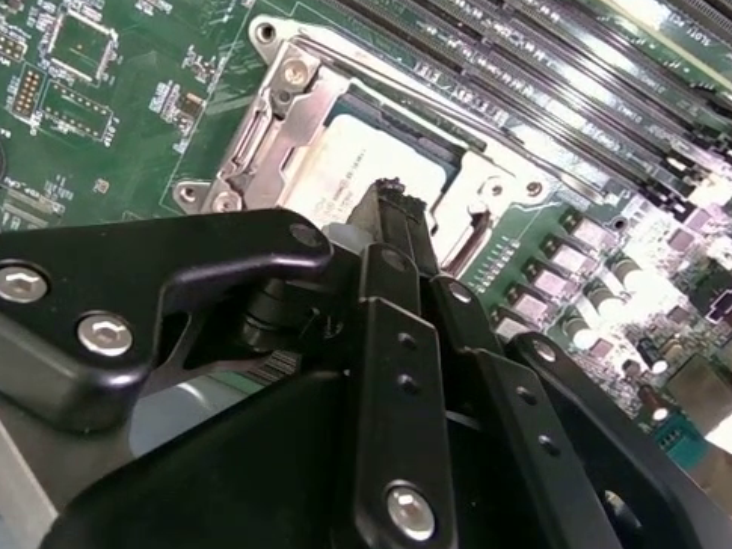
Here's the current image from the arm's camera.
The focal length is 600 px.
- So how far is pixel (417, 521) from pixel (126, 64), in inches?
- Approximately 6.1 inches.
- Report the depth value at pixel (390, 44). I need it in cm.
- Approximately 16.6 centimetres.
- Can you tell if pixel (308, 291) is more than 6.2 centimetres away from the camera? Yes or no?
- Yes.
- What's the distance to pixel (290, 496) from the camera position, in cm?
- Approximately 6.8 centimetres.
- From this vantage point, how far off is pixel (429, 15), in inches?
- Approximately 6.4 inches.
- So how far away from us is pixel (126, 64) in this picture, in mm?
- Approximately 168 millimetres.
